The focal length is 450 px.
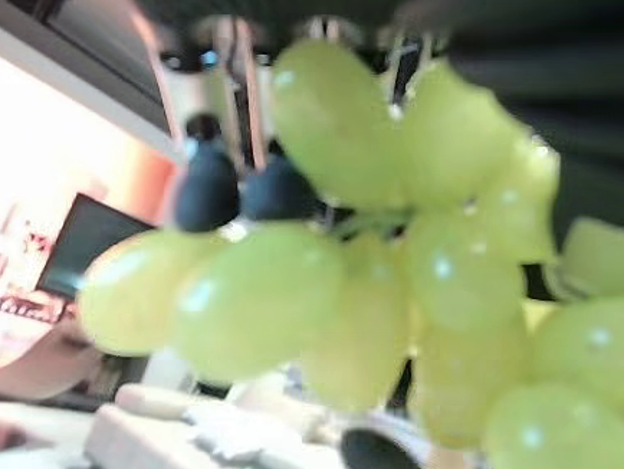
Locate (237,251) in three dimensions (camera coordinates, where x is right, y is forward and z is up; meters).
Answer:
(-0.013, 0.082, -0.003)

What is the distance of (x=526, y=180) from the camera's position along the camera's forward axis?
8.4 cm

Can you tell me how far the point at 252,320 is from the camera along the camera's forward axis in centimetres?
7.6

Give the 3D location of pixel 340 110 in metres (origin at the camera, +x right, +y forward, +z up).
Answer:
(0.005, 0.083, 0.023)

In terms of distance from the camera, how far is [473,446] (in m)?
0.08

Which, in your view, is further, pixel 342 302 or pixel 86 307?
pixel 86 307

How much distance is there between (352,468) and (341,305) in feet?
0.14

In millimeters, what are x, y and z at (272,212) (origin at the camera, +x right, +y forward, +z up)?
(-8, 90, 5)

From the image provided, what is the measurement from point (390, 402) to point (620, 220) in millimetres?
78

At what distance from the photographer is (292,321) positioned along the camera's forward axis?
0.08 metres

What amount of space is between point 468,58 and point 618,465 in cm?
6.3

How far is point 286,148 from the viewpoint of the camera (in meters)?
0.09

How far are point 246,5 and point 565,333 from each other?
0.07 m

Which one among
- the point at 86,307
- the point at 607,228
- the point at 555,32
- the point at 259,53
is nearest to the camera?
the point at 555,32

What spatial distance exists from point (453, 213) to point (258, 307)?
44 millimetres

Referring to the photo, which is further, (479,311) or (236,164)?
(236,164)

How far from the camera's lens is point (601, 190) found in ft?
0.20

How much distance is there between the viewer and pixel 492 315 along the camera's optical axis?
80 mm

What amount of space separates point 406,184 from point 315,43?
33 millimetres

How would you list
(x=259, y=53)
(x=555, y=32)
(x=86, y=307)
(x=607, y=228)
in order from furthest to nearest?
(x=86, y=307) > (x=259, y=53) > (x=607, y=228) > (x=555, y=32)

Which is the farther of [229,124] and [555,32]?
[229,124]

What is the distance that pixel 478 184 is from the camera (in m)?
0.09

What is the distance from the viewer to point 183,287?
0.08 m
